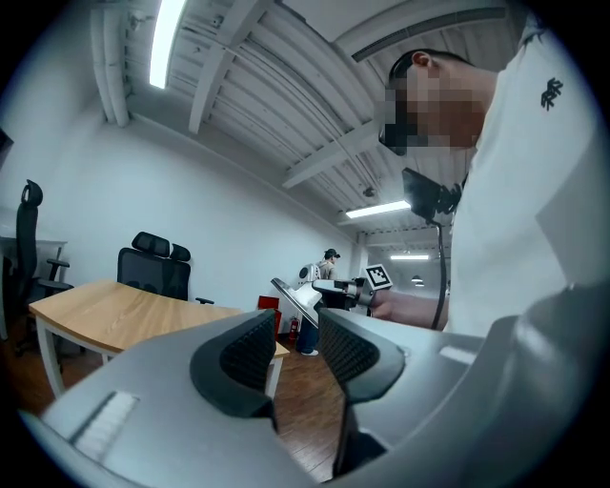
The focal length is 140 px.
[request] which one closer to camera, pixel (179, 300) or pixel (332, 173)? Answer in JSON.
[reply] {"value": "pixel (179, 300)"}
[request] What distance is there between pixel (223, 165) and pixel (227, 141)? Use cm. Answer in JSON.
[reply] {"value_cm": 30}
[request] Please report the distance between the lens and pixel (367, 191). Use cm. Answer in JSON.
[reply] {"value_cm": 147}
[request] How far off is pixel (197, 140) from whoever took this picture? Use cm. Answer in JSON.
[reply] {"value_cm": 119}
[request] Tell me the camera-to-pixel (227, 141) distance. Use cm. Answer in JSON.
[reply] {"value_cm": 143}
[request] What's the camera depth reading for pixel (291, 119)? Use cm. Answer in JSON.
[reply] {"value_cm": 121}
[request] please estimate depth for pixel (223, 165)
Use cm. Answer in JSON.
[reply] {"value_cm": 151}
